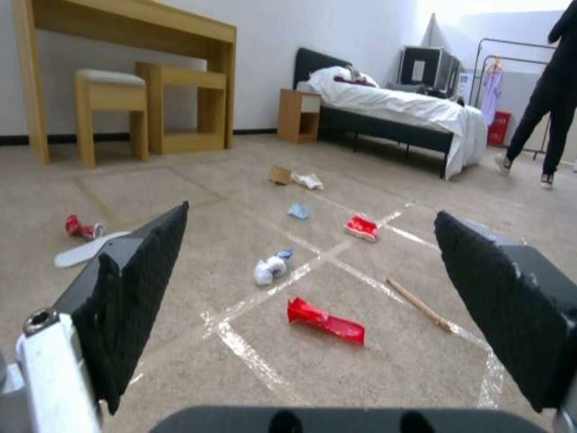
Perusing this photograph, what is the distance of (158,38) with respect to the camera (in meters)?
2.266

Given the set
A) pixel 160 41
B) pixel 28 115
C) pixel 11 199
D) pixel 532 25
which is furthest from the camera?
pixel 532 25

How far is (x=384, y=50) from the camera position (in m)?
5.513

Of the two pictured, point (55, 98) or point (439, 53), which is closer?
point (55, 98)

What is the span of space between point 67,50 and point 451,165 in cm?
314.1

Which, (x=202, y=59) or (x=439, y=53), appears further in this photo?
(x=439, y=53)

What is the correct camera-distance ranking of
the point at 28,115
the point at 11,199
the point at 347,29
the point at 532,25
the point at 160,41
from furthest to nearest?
the point at 532,25 > the point at 347,29 > the point at 160,41 > the point at 28,115 > the point at 11,199

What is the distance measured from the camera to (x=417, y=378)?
2.417 feet

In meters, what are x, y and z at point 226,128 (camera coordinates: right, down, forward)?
(-0.558, -0.568, 2.605)

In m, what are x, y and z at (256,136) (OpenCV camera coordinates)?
(-0.367, -0.652, 3.296)

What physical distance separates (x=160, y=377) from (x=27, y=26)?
167.2 cm

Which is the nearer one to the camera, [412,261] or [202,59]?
[412,261]

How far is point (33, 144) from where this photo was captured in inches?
71.26

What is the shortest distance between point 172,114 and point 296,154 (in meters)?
1.145

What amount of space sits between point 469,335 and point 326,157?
214.6cm

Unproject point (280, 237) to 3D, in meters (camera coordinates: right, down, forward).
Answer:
(-0.038, 0.078, 1.292)

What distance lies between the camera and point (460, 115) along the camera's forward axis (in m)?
2.688

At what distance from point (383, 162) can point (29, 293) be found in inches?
113.81

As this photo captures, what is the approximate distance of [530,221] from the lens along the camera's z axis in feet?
6.569

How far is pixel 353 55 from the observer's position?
4.683 meters

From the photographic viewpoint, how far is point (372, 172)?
257.7 cm

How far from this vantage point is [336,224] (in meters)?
1.509

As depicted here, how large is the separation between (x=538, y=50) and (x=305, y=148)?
532.8cm
